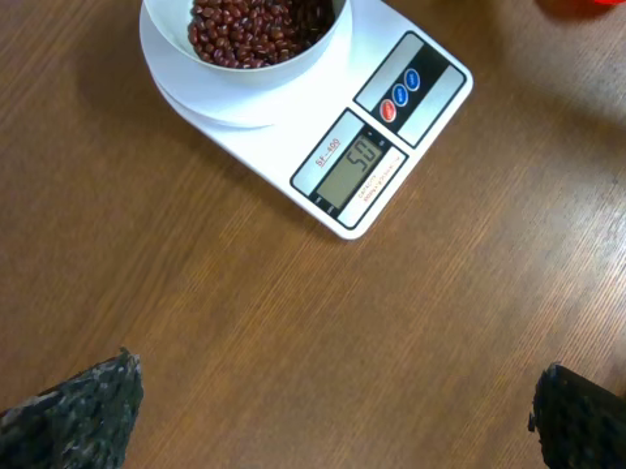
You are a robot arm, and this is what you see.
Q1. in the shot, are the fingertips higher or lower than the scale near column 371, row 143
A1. Lower.

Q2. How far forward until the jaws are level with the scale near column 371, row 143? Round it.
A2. 0.22 metres.

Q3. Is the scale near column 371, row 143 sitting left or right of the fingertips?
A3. Right.

